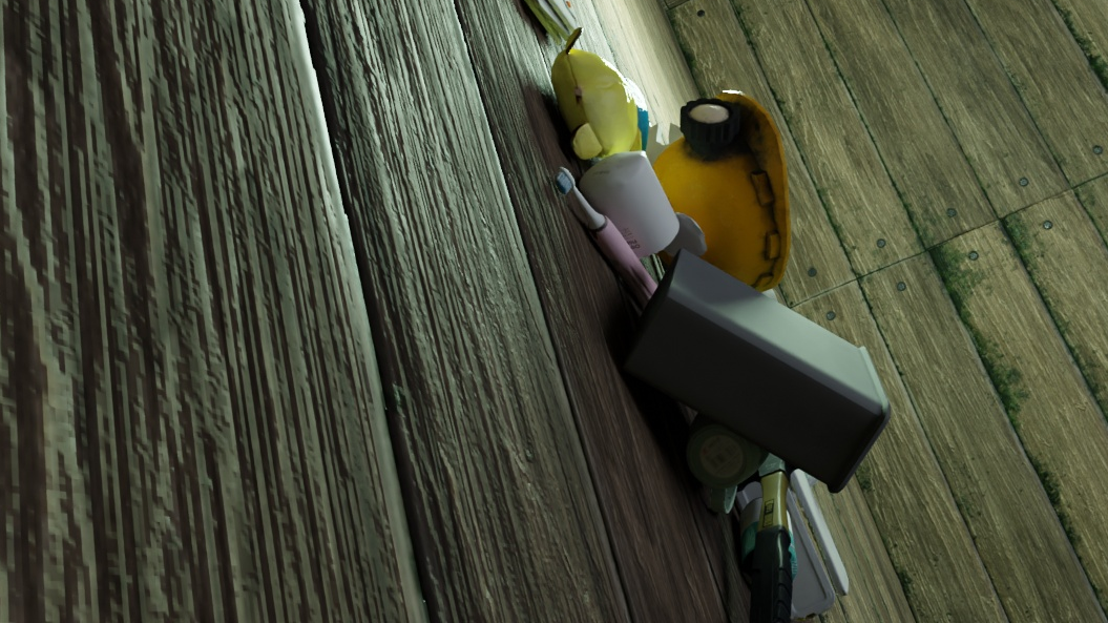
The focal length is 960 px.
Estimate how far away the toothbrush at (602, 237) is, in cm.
95.6
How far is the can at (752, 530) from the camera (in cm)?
99.4
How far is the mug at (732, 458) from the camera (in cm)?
95.4
